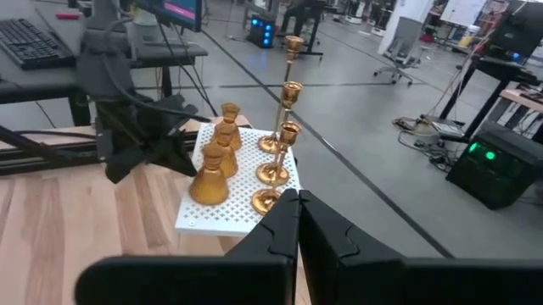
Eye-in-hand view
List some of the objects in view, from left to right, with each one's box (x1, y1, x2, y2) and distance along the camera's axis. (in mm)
- black keyboard: [0, 19, 76, 69]; 929 mm
- white perforated board: [175, 124, 300, 236]; 454 mm
- gold bell: [189, 143, 229, 205]; 459 mm
- gold bell: [212, 103, 242, 151]; 570 mm
- gold bell: [215, 124, 238, 178]; 499 mm
- black computer tower: [247, 15, 275, 48]; 5072 mm
- gold candlestick holder: [252, 121, 301, 215]; 545 mm
- gold candlestick holder: [258, 81, 303, 153]; 450 mm
- gold candlestick holder: [258, 36, 304, 153]; 630 mm
- gray office chair: [373, 17, 430, 86]; 4983 mm
- black computer tower: [446, 122, 543, 210]; 2310 mm
- computer monitor: [490, 1, 543, 61]; 2777 mm

